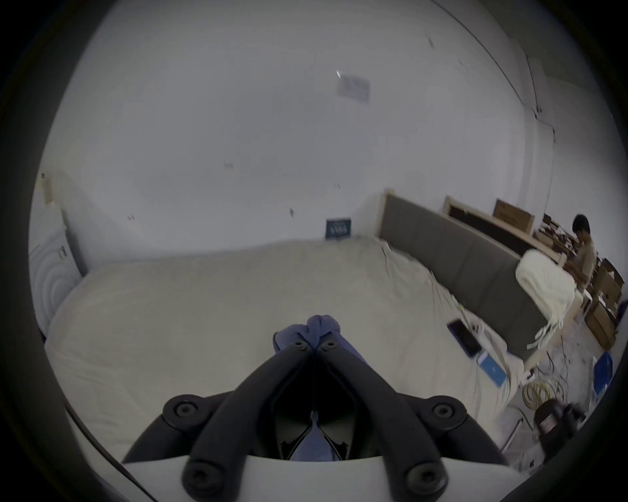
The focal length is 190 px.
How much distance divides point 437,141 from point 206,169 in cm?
162.9

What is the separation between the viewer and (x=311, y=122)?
837mm

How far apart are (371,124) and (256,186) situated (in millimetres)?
770

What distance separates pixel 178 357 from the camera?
0.386 metres

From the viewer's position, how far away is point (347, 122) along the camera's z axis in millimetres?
889

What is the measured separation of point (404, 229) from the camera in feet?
3.259

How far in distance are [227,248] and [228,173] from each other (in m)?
0.422

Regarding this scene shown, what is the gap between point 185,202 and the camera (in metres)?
0.806

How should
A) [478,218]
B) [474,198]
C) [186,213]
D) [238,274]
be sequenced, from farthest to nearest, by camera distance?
[474,198] → [478,218] → [186,213] → [238,274]

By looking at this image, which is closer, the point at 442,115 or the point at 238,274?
the point at 238,274

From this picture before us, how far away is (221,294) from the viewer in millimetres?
645

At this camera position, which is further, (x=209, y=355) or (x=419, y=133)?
(x=419, y=133)

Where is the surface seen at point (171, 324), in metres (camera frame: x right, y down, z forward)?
(-0.476, 0.247, 0.477)

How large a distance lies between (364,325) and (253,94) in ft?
3.637

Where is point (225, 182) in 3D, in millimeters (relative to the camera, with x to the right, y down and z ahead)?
(-448, -349, 843)

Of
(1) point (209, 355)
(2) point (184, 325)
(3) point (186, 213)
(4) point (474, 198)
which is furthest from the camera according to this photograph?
(4) point (474, 198)

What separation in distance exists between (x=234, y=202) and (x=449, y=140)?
1.736 metres

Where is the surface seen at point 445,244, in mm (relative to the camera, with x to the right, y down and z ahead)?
(609, -31, 730)

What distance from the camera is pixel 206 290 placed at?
65.4 centimetres

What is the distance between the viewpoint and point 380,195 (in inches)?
46.79

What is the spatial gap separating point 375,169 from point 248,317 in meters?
1.088

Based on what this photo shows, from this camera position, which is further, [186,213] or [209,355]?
[186,213]

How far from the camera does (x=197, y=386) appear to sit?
0.329m
